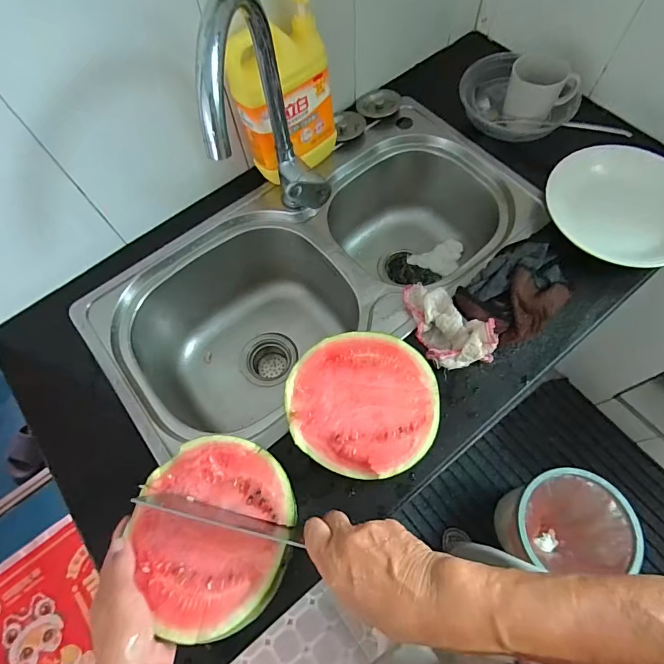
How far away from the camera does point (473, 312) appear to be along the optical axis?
1.890 ft

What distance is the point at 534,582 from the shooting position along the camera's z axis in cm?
28.5

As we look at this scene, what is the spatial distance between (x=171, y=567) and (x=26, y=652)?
1109 millimetres

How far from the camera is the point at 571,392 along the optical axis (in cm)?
128.1

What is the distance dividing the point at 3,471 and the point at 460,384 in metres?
1.43

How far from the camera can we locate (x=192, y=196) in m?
0.72

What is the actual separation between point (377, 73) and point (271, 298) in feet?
1.55

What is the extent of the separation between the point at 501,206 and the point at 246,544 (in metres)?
0.63

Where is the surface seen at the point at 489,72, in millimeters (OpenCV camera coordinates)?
(274, -453, 720)

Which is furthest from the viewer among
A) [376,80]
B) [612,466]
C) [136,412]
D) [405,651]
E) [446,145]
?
[612,466]

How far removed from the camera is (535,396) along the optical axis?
49.75 inches

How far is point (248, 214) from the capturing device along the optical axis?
2.274ft

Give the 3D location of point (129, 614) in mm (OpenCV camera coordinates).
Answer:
(-178, 249, 363)

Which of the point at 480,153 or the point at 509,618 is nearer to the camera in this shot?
the point at 509,618

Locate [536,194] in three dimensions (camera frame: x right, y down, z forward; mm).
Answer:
(345, -231, 696)

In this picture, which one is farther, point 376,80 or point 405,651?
point 376,80

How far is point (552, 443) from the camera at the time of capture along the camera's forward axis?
4.054ft

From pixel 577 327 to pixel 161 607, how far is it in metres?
0.61

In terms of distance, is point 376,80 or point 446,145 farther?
point 376,80

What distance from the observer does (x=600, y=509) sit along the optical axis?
960 millimetres

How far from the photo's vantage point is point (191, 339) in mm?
789

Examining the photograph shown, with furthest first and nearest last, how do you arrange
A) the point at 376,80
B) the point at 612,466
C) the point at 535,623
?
the point at 612,466, the point at 376,80, the point at 535,623

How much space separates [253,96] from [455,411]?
1.684 feet
